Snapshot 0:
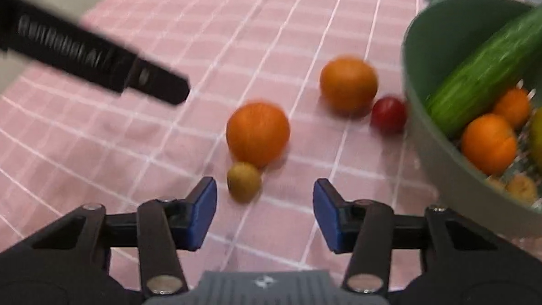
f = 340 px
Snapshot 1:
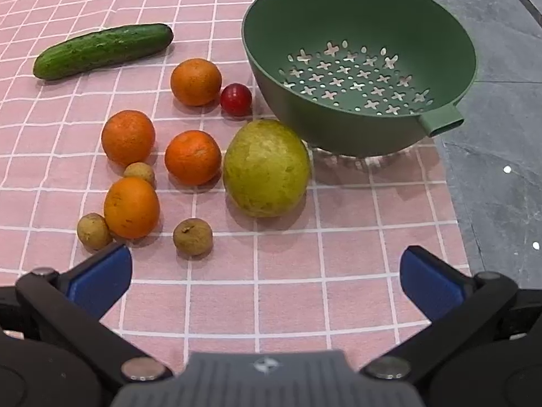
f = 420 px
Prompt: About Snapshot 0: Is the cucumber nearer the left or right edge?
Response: right

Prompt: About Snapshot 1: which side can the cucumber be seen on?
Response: left

